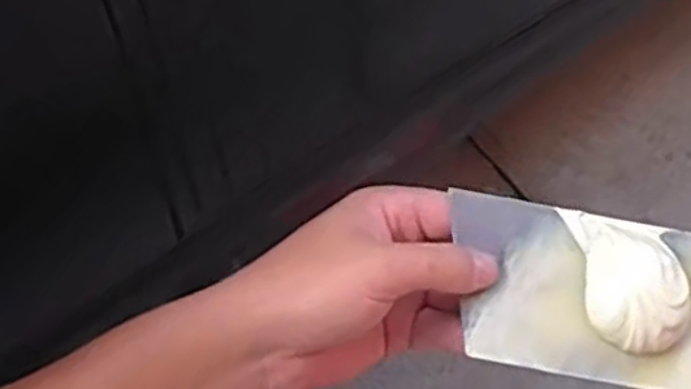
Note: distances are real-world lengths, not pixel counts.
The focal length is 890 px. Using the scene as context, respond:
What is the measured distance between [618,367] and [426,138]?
1.414ft

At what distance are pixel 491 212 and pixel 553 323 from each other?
0.06 meters

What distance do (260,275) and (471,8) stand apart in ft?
1.17

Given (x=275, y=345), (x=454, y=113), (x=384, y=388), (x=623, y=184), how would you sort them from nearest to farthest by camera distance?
(x=275, y=345) → (x=454, y=113) → (x=384, y=388) → (x=623, y=184)

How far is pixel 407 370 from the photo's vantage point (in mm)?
932

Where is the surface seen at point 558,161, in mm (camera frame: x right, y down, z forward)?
(254, -39, 1051)

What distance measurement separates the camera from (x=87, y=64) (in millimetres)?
502

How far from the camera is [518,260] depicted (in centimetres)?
41.1

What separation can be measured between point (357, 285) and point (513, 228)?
0.272 feet

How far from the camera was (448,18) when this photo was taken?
0.66m

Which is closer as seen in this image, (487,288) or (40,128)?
(487,288)

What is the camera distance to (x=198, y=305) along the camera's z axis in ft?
1.31

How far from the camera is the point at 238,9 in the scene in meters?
0.54

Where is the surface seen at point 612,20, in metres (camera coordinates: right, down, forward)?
(0.264, -0.172, 0.866)

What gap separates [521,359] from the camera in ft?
1.32

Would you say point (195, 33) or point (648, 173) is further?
point (648, 173)

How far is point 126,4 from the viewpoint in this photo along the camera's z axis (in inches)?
18.66

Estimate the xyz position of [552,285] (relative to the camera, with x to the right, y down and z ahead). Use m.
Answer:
(0.095, 0.042, 0.409)

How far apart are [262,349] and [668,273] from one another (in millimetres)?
184

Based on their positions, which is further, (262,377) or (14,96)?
(14,96)

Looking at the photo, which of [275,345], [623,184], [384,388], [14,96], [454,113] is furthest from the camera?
[623,184]

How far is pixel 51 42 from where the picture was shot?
47.9 centimetres
